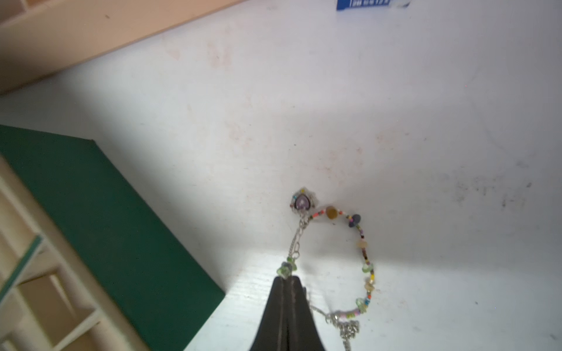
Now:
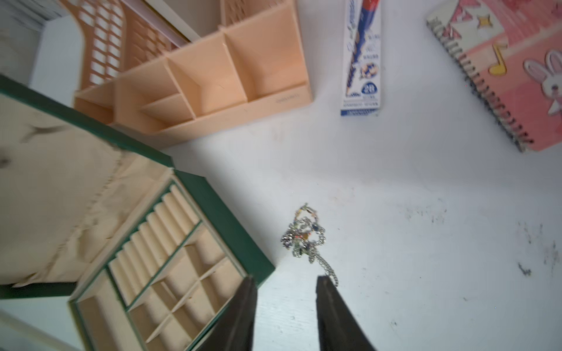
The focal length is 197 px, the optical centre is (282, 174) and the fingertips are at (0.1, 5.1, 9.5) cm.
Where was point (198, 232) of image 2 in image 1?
[44, 255]
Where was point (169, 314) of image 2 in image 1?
out of view
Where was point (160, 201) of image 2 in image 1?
out of view
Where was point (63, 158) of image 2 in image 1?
out of view
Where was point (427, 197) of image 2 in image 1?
[497, 162]
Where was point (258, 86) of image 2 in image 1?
out of view
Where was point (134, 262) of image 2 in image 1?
out of view
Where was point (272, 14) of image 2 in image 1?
out of view
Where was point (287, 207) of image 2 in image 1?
[243, 188]
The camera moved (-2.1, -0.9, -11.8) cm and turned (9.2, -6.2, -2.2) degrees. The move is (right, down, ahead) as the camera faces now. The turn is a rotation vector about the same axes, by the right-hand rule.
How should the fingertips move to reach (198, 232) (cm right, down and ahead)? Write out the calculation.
Same point in image 1: (44, 255)
Lens distortion: small
Without the rotation = (44, 255) rotated by (-9.2, 6.2, 2.2) degrees = (73, 274)
Parallax in x = 73 - 198 = -125 px
Pixels from centre = 73 - 282 = -209 px
Depth = (focal length × move right - pixels from centre × move ahead) / parallax = (197 × (-2.1) - (-209) × (-11.8)) / (-125) = (-413.7 - 2466.2) / (-125) = -2879.9 / (-125) = 23.0 cm
Right of the camera ≈ -9.9 cm
Down from the camera ≈ 6.4 cm
Offset = (right, down, depth) - fingertips = (-9.9, 6.4, 23.0) - (0.1, 5.1, 9.5) = (-10.0, 1.3, 13.5) cm
Between the fingers? no
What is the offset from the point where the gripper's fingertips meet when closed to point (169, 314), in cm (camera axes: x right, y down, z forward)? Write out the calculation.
Same point in image 1: out of view, so can't triangulate
Estimated depth ≈ 22.7 cm
Right of the camera ≈ -13.2 cm
Down from the camera ≈ 15.1 cm
Offset = (right, down, depth) - fingertips = (-13.2, 15.1, 22.7) - (0.1, 5.1, 9.5) = (-13.3, 10.0, 13.2) cm
Between the fingers? no
